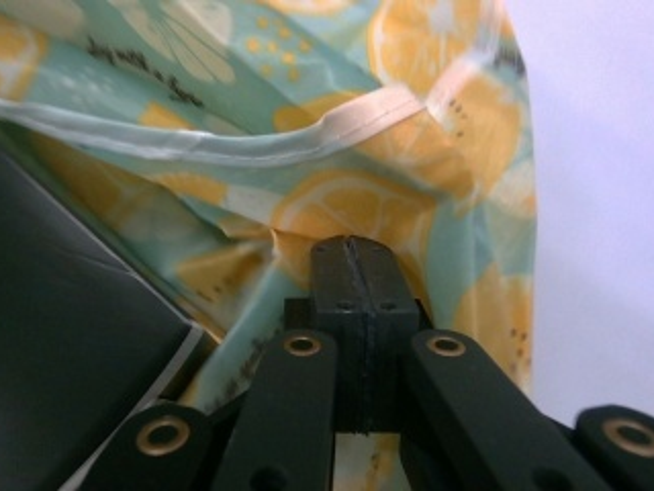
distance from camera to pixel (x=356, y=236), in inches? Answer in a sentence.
The z-distance from the camera to pixel (x=356, y=236) is 4.3in.
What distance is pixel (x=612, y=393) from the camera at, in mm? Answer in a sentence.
The distance from the camera to pixel (x=612, y=393) is 128mm.
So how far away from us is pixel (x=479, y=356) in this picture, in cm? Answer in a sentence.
From the lens, pixel (x=479, y=356) is about 7.0cm away.
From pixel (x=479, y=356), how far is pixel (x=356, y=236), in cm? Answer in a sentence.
The distance from pixel (x=479, y=356) to pixel (x=356, y=236) is 4.7cm.
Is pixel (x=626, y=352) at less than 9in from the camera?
yes
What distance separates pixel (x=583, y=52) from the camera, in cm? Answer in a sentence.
Seen from the camera, pixel (x=583, y=52) lies at a depth of 17.3cm.
